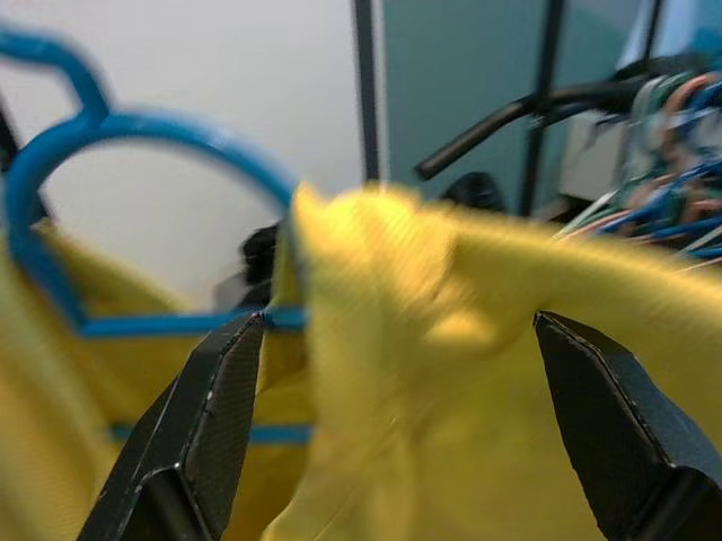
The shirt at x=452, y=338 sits 109 mm from the camera.
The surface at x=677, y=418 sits 73 mm from the camera.
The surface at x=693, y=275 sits 98 mm from the camera.
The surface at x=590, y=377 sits 86 mm from the camera.
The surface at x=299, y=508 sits 120 mm from the camera.
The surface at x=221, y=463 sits 79 mm from the camera.
